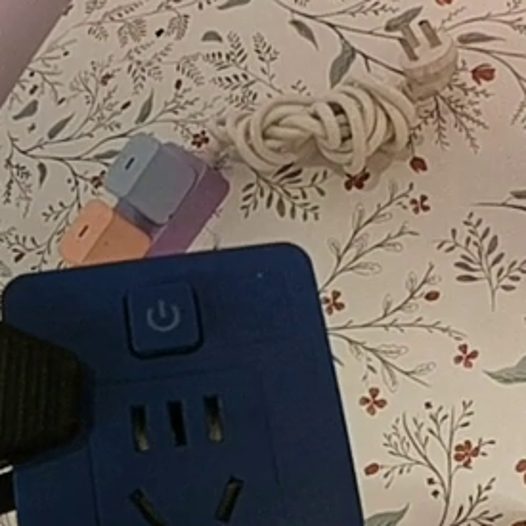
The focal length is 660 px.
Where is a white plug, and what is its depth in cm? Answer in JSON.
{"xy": [433, 60], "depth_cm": 32.5}
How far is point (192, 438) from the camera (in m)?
0.108
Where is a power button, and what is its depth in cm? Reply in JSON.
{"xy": [165, 324], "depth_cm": 11.4}
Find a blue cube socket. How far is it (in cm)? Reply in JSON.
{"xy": [211, 467], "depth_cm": 10.7}
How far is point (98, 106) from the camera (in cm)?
53.6
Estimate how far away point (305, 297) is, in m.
0.117
